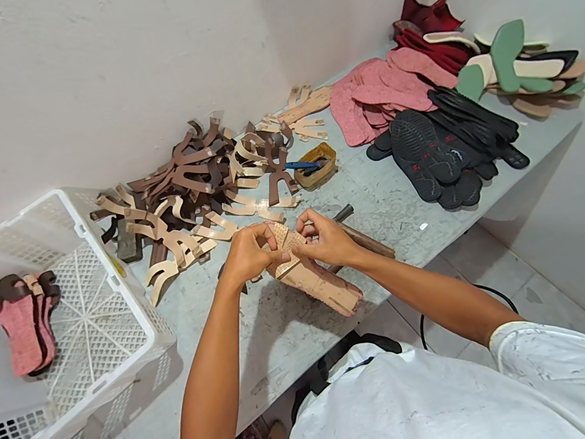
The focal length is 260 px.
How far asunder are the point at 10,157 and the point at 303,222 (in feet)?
2.050

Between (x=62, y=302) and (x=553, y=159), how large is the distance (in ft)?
5.256

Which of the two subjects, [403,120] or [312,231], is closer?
[312,231]

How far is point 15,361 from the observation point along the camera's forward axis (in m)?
0.561

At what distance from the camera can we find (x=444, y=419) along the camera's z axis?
235 millimetres

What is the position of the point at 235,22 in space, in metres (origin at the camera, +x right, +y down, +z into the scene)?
(-0.137, -0.471, 0.611)

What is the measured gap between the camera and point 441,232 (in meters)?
0.683

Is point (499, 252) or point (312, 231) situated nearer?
point (312, 231)

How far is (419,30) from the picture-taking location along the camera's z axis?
0.921 meters

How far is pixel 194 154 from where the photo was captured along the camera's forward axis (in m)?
0.702

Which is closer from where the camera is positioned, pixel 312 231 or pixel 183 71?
pixel 312 231

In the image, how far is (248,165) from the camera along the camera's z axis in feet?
2.611

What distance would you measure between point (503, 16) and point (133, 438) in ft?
5.066

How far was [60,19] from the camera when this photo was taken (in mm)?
431

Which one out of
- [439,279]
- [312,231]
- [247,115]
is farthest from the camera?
[247,115]

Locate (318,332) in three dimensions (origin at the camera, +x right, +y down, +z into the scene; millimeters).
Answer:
(62, 264, 600)

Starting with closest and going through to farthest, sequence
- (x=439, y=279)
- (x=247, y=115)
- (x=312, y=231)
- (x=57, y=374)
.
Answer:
1. (x=439, y=279)
2. (x=312, y=231)
3. (x=57, y=374)
4. (x=247, y=115)

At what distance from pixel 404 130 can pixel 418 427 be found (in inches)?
28.20

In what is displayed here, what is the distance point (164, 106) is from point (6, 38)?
27.4cm

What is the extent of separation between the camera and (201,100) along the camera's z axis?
2.305ft

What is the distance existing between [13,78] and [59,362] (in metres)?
0.608

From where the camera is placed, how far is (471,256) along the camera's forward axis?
133.8cm

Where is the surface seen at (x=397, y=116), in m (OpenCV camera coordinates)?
(0.325, -0.317, 0.791)
